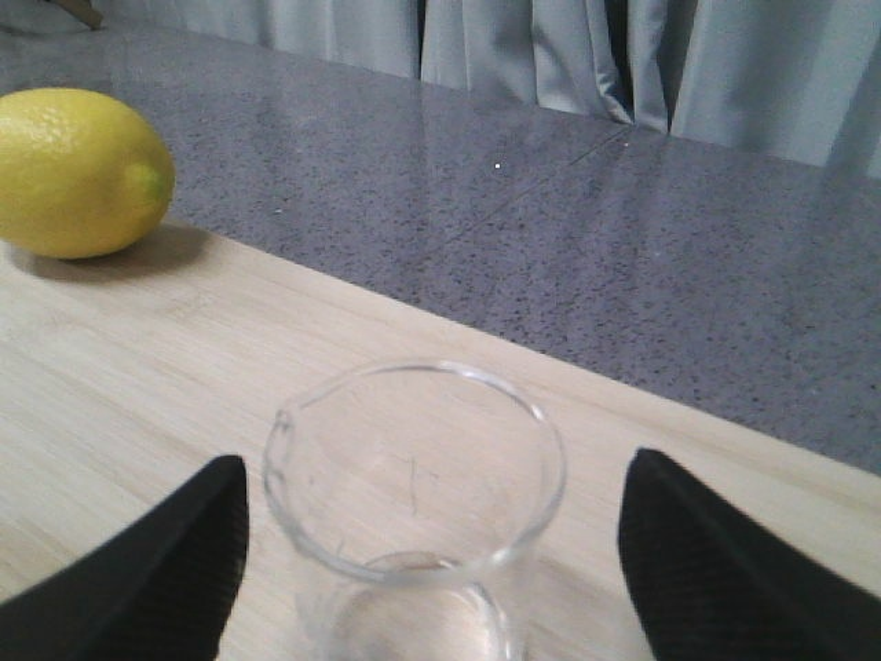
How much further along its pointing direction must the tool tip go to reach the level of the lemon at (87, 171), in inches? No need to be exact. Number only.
6

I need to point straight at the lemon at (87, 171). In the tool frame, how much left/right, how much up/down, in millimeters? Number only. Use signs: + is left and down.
[125, -34]

